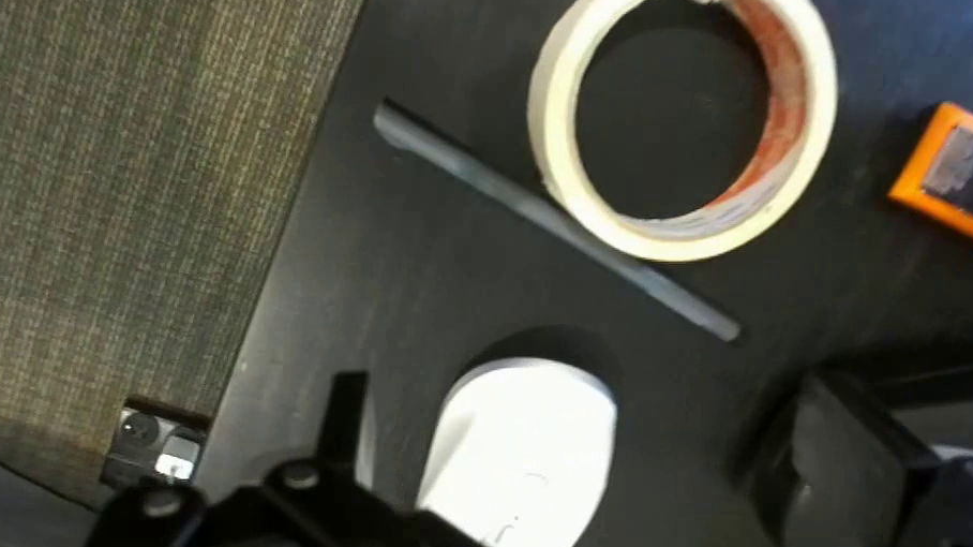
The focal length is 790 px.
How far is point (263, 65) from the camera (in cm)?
92.5
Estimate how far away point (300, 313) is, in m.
0.275
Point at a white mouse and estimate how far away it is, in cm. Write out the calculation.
Position in the image: (520, 455)
Opposite edges: (440, 415), (601, 495)
Apparent span = √((601 − 440)² + (495 − 415)²) = 180 px
Real span ≈ 6.4 cm
Depth = focal length × real span / apparent span = 790 × 6.4 / 180 = 28.1 cm
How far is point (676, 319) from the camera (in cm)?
29.0
